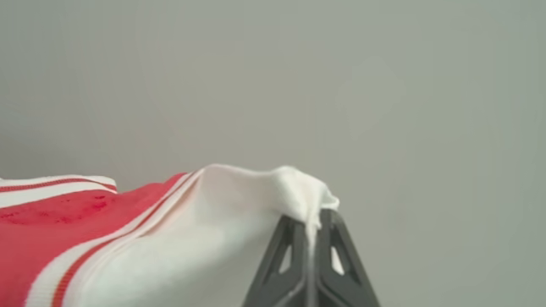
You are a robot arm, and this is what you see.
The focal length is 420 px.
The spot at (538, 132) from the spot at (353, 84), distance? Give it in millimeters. Best guess: 128 millimeters.
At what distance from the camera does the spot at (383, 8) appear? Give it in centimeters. 26.7 centimeters from the camera.
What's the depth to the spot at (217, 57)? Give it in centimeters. Looks like 28.8 centimeters.
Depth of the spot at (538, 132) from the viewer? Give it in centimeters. The camera is 26.8 centimeters from the spot at (538, 132).
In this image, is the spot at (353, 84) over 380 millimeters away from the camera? no
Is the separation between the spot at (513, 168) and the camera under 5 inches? no
